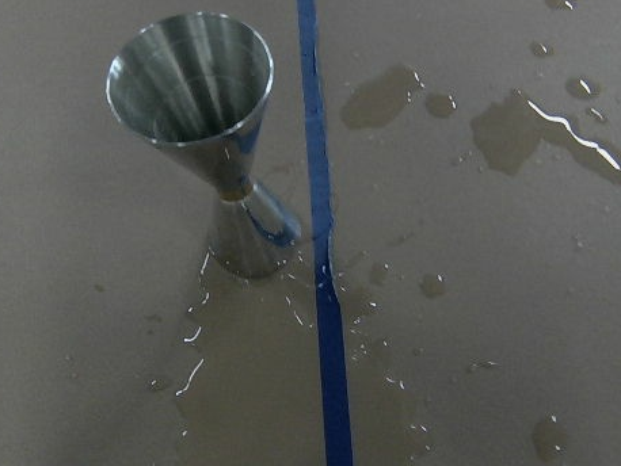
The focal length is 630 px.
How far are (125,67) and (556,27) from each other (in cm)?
23.3

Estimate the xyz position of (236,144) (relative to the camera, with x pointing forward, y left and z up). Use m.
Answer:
(0.188, 0.022, 0.026)

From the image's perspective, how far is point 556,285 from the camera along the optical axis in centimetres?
26.7

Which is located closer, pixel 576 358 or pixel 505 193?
pixel 576 358

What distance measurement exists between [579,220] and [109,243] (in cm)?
21.2

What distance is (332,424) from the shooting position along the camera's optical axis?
0.828ft

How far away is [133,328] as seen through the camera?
0.275m

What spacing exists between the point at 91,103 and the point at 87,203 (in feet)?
0.188

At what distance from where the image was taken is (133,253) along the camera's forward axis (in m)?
0.288

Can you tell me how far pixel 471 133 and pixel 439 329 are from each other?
0.098 m

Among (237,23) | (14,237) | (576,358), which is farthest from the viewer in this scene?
(14,237)

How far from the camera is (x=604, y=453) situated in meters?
0.240

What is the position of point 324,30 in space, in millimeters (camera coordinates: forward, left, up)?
(330, -8, 107)

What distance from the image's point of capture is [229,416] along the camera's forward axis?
0.257 meters

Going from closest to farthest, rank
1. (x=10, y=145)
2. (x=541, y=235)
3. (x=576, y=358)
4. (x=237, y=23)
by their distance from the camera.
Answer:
1. (x=237, y=23)
2. (x=576, y=358)
3. (x=541, y=235)
4. (x=10, y=145)

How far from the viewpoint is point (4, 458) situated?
25.9 cm

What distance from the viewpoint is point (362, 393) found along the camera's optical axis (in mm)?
256

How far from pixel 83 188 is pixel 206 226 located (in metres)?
0.065

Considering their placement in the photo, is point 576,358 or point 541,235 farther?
point 541,235

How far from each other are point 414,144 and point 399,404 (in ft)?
0.396

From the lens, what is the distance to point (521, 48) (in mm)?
316

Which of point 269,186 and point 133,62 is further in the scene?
point 269,186

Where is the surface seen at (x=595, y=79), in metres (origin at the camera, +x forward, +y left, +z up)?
(0.304, -0.141, 0.076)
